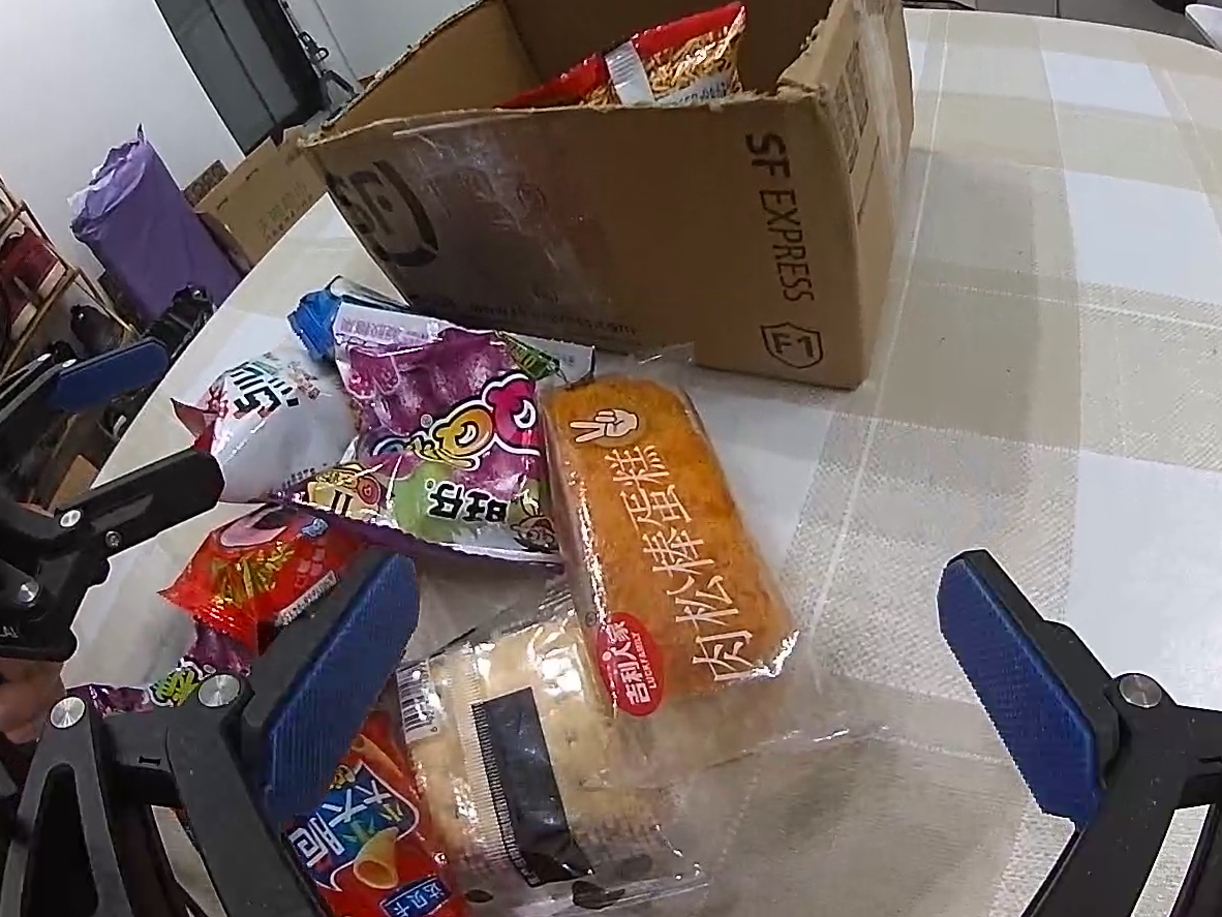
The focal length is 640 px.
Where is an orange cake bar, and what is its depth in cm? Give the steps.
Location: (660, 544)
Edge pixels: (571, 566), (739, 510)
Apparent size = √((739 - 571)² + (566 - 510)²) = 177 px
Real size ≈ 4.5 cm
Distance from the camera = focal length · real size / apparent size = 640 · 4.5 / 177 = 16.3 cm
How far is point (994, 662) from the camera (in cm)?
8.5
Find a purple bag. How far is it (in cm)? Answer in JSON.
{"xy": [464, 449], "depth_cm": 19.1}
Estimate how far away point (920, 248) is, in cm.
24.4
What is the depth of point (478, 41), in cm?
29.9
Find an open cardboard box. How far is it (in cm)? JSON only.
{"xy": [649, 222], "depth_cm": 17.8}
